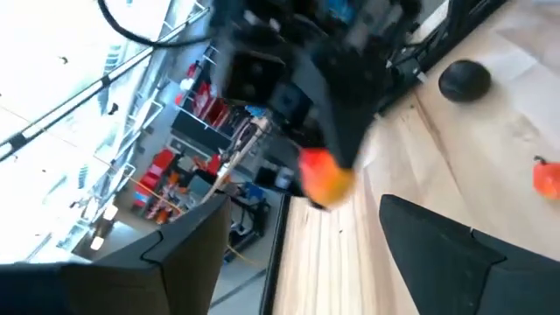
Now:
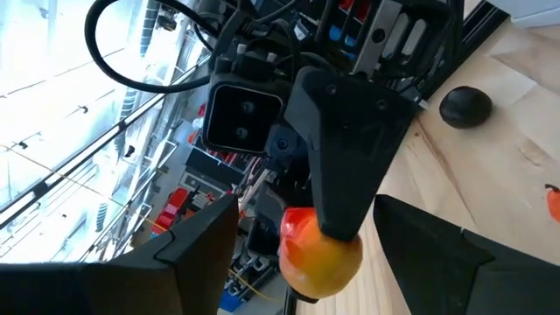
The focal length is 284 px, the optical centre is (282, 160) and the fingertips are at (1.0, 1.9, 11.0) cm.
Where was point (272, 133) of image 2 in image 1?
[279, 91]
